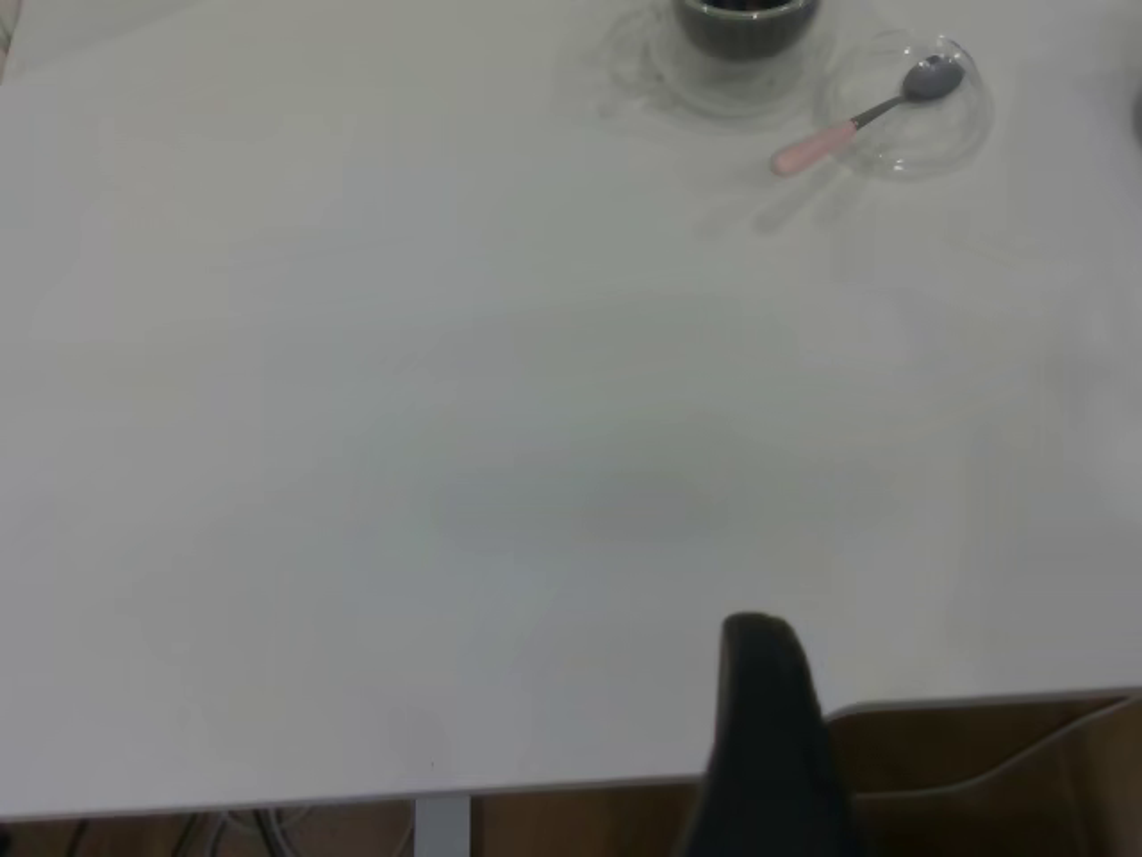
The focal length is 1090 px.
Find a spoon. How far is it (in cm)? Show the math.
Location: (934, 79)
Edges: (776, 173), (956, 65)
Size in pixels = sqrt((956 - 776)^2 + (173 - 65)^2) = 210 px
Physical size: about 11.4 cm
Depth = focal length * physical size / size in pixels = 1090 * 11.4 / 210 = 59.2 cm
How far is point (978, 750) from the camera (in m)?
1.17
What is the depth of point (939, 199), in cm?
55.7
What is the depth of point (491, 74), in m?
0.62
